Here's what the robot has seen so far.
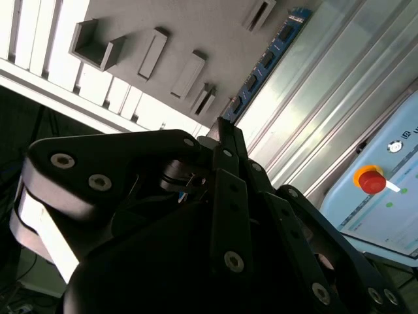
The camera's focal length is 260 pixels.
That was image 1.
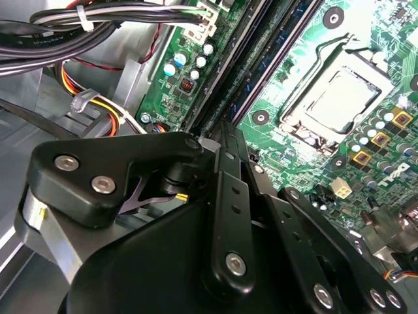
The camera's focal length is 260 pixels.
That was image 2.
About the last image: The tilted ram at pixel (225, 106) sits 18 cm from the camera.
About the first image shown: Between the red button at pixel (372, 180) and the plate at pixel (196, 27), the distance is 28 cm.
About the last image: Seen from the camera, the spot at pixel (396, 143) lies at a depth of 19 cm.
